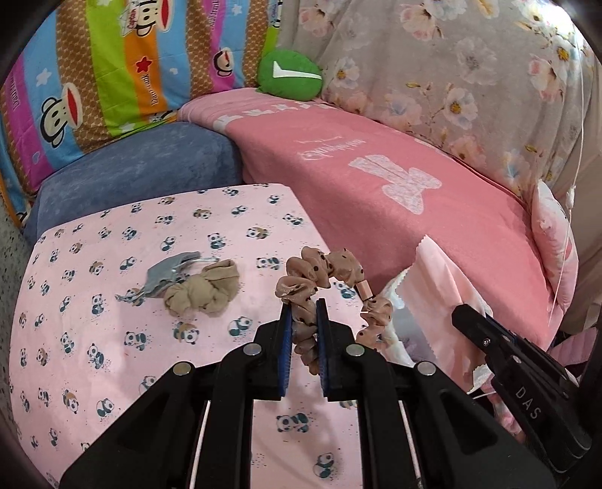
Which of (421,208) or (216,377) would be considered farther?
(421,208)

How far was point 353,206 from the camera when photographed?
484 millimetres

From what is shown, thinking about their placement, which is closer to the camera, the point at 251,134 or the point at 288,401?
the point at 288,401

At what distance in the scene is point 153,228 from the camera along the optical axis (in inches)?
13.60

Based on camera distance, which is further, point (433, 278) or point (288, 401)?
point (288, 401)

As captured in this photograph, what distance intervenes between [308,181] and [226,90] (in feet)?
2.57

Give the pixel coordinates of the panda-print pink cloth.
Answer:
[113, 357]

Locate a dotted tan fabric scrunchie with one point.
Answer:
[327,279]

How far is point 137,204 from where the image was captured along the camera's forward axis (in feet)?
1.27

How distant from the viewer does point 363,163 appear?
1.826ft

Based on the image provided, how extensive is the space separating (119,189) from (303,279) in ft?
1.98

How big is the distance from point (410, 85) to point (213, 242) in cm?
98.8

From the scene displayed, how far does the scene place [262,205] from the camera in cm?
44.1

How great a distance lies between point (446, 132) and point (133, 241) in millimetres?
1118

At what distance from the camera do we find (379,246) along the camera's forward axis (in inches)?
18.94

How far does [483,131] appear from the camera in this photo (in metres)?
0.64

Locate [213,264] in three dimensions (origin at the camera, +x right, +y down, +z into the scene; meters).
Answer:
(-0.114, 0.022, 0.270)

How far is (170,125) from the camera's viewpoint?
2.424 ft

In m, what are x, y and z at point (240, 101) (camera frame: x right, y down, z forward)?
(-0.281, -0.624, 0.828)
